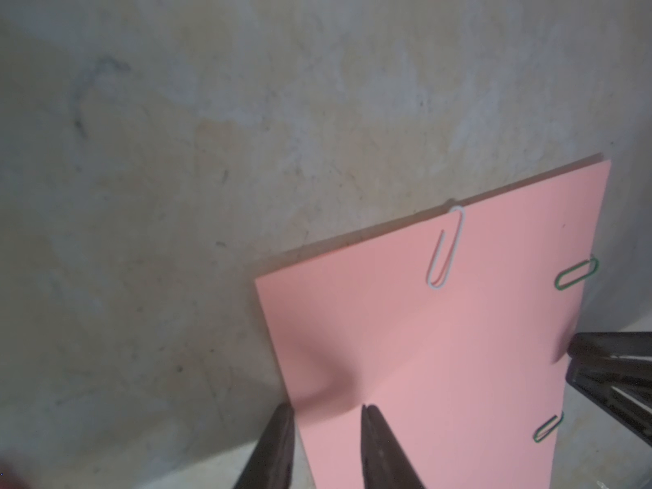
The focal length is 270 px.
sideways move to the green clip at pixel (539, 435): right by 13.0 cm
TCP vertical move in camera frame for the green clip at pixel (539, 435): down
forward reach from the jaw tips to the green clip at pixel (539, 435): 3.8 cm
